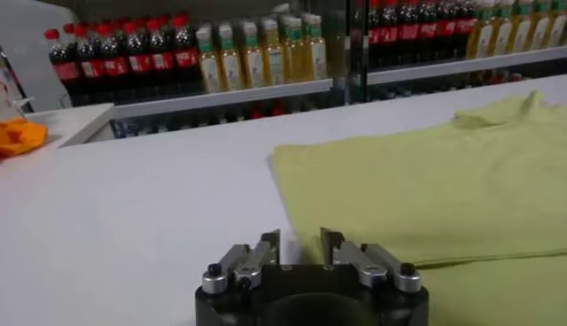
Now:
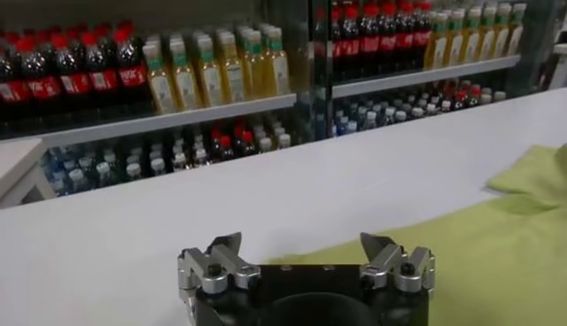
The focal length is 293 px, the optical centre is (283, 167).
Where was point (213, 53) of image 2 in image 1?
[256, 39]
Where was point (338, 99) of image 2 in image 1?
[374, 86]
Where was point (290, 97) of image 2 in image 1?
[326, 82]
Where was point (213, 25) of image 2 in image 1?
[260, 15]
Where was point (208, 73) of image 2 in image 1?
[252, 57]
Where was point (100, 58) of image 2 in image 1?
[161, 41]
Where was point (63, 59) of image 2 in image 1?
[132, 43]
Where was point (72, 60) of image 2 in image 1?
[138, 43]
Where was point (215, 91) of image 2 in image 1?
[257, 74]
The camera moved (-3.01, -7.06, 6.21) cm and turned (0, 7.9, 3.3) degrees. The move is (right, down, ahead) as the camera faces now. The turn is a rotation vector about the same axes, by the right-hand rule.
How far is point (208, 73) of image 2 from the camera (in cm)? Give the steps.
In image 1: (252, 57)
Lens distortion: small
With the camera's turn undone = (252, 57) rotated by (0, -7.9, -3.3) degrees = (204, 57)
Shift in y = 57 - 73 = -16 px
Pixels from centre = 57 - 167 = -110 px
Depth = (focal length * move down - pixels from centre * move ahead) / shift = (293 * (-7.06) - (-110) * 6.21) / (-16) = (-2068.58 - (-683.1)) / (-16) = -1385.48 / (-16) = 86.6 cm
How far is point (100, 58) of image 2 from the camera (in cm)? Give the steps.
In image 1: (161, 41)
Lens distortion: small
With the camera's turn undone = (161, 41) rotated by (0, -7.9, -3.3) degrees = (103, 41)
Shift in y = 41 - 58 = -17 px
Pixels from centre = 41 - 167 = -126 px
Depth = (focal length * move down - pixels from centre * move ahead) / shift = (293 * (-7.06) - (-126) * 6.21) / (-17) = (-2068.58 - (-782.46)) / (-17) = -1286.12 / (-17) = 75.7 cm
